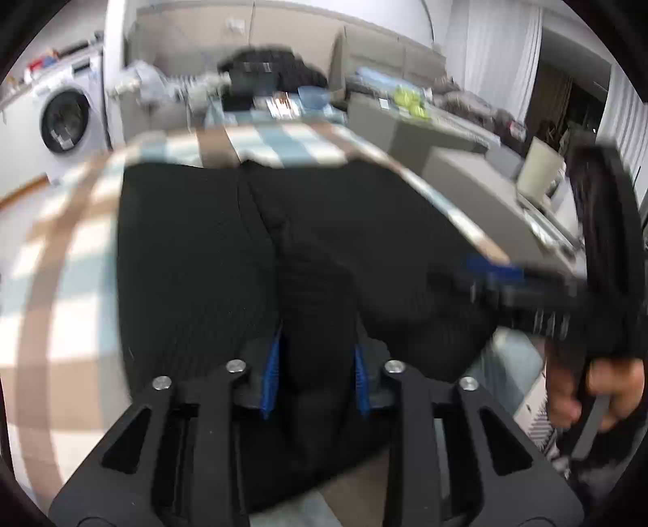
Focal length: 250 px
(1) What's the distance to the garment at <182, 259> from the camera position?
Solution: 0.6 ft
